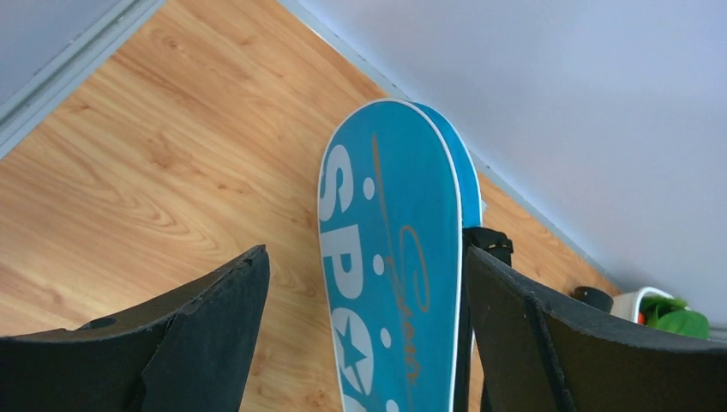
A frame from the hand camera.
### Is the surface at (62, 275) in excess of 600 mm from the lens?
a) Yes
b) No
b

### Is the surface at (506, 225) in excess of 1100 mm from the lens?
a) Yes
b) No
b

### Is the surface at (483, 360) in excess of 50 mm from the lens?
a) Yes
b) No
a

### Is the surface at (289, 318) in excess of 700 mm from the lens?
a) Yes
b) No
b

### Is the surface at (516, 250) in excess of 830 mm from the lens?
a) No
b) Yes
a

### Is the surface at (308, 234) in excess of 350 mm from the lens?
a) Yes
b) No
a

